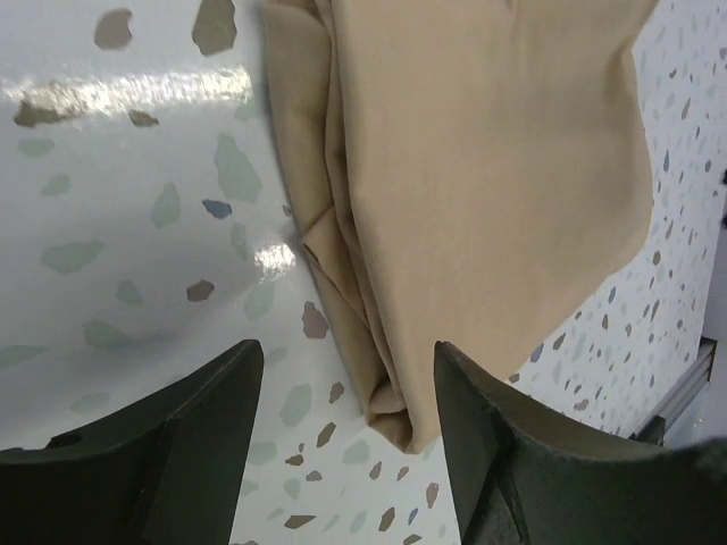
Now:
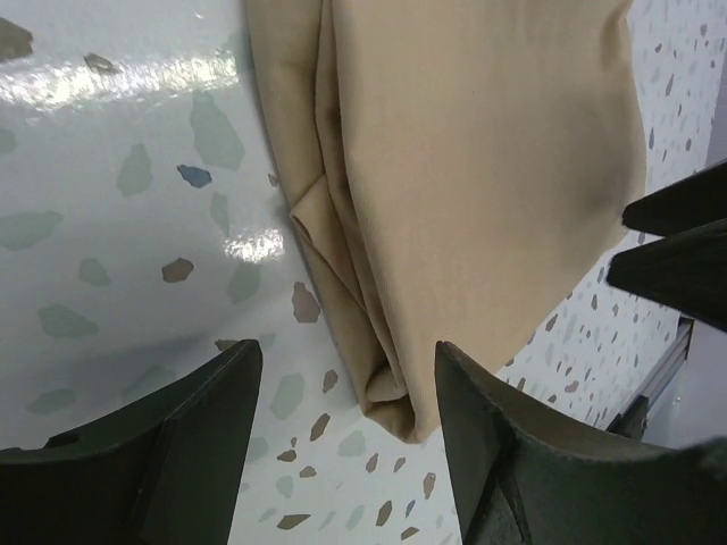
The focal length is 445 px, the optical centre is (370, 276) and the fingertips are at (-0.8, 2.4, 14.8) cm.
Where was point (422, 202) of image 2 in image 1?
[423, 232]
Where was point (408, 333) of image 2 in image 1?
[406, 351]
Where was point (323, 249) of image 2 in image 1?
[331, 273]
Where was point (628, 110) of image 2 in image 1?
[634, 140]
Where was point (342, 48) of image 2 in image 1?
[347, 97]
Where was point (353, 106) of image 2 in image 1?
[358, 149]
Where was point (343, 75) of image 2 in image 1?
[348, 121]
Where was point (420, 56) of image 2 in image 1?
[422, 100]
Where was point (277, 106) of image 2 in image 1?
[291, 147]
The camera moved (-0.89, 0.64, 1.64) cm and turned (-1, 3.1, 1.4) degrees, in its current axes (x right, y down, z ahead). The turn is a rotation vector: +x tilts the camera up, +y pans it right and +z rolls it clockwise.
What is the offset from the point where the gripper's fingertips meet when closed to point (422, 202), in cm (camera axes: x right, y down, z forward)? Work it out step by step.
Same point in image 1: (423, 232)
Lens distortion: small
Without the rotation = (423, 232) rotated by (1, -3.1, -1.4) degrees = (398, 223)
Parallax in x = 398 − 422 = -24 px
Pixels from centre = 398 − 370 = 28 px
Depth = (focal length × move right − pixels from centre × move ahead) / parallax = (445 × (-0.89) − 28 × 1.64) / (-24) = (-396.05 − 45.92) / (-24) = -441.97 / (-24) = 18.4 cm
Right of the camera = (x − centre x) × depth / focal length = (422 − 370) × 18.4 / 445 = 2.2 cm
Down from the camera = (y − centre y) × depth / focal length = (202 − 276) × 18.4 / 445 = -3.1 cm
Offset = (right, down, depth) − fingertips = (2.2, -3.1, 18.4) − (-0.8, 2.4, 14.8) = (3.0, -5.5, 3.6) cm
Between the fingers? no
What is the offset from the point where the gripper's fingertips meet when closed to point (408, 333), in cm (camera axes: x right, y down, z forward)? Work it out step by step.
Same point in image 1: (406, 351)
Lens distortion: small
Without the rotation = (406, 351) rotated by (1, -3.1, -1.4) degrees = (383, 342)
Parallax in x = 383 − 408 = -25 px
Pixels from centre = 383 − 370 = 13 px
Depth = (focal length × move right − pixels from centre × move ahead) / parallax = (445 × (-0.89) − 13 × 1.64) / (-25) = (-396.05 − 21.32) / (-25) = -417.37 / (-25) = 16.7 cm
Right of the camera = (x − centre x) × depth / focal length = (408 − 370) × 16.7 / 445 = 1.4 cm
Down from the camera = (y − centre y) × depth / focal length = (333 − 276) × 16.7 / 445 = 2.1 cm
Offset = (right, down, depth) − fingertips = (1.4, 2.1, 16.7) − (-0.8, 2.4, 14.8) = (2.2, -0.3, 1.9) cm
Between the fingers? maybe
